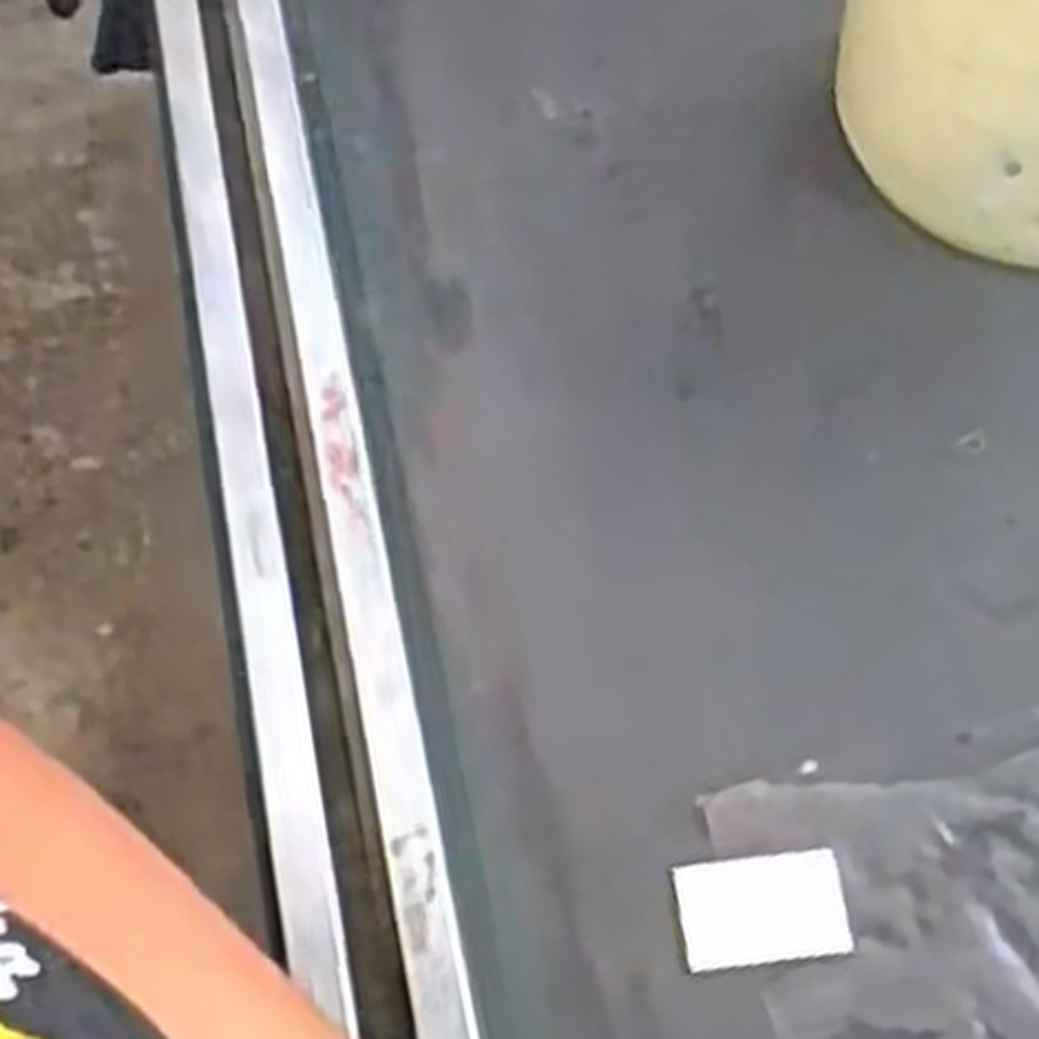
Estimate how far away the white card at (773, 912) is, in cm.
50.6
